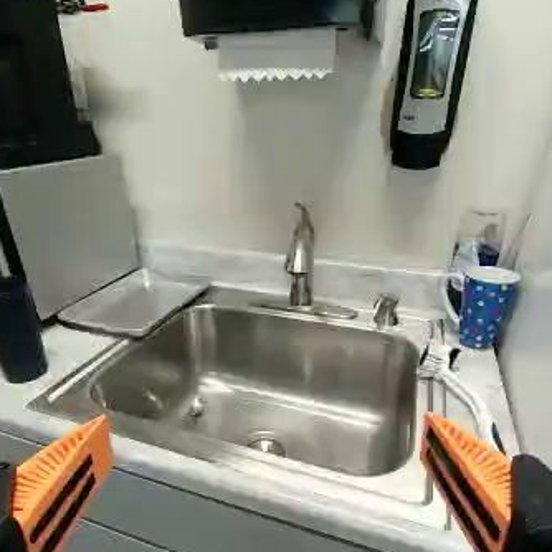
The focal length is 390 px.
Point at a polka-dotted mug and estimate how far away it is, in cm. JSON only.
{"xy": [488, 286], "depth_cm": 67.3}
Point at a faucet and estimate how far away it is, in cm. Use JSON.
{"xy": [301, 252], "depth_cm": 82.3}
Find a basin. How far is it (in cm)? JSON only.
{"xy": [301, 389], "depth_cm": 90.6}
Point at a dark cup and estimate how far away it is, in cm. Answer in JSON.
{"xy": [4, 306], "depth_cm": 59.0}
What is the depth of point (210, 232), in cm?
101.2
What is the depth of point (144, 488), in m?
0.54
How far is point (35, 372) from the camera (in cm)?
66.8
